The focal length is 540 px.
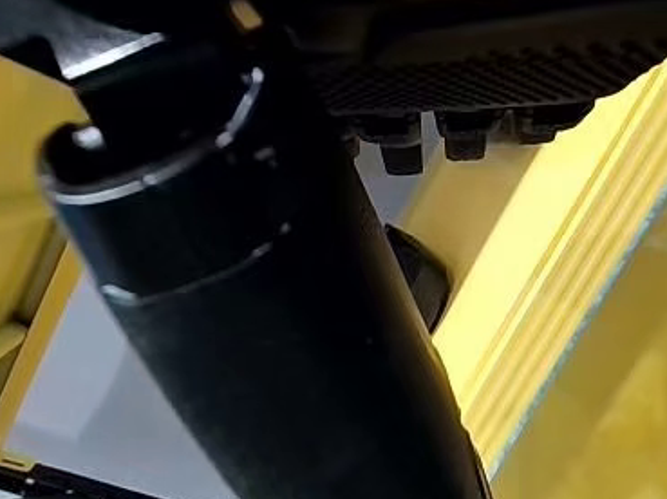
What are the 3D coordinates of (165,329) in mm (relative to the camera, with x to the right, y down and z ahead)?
(-16, 8, 57)

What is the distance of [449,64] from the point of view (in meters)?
0.063

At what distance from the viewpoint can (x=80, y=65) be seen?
53 millimetres

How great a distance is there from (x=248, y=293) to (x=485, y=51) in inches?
1.42

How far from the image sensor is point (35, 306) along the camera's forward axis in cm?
78.0

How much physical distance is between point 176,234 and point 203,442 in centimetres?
2.7

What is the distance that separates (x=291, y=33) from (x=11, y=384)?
885 mm

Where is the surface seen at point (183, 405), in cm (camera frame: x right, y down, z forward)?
(-1.6, 1.7, 6.2)

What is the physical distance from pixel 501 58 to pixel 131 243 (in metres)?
0.044

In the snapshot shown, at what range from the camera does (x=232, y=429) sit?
0.061m

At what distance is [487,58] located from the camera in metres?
0.062

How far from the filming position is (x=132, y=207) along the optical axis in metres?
0.053

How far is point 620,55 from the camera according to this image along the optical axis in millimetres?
61

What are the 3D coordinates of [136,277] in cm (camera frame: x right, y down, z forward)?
(-1.8, 0.3, 5.6)

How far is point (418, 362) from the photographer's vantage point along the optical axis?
65 mm

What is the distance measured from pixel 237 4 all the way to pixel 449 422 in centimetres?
5.3

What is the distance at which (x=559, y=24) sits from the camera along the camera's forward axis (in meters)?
0.055
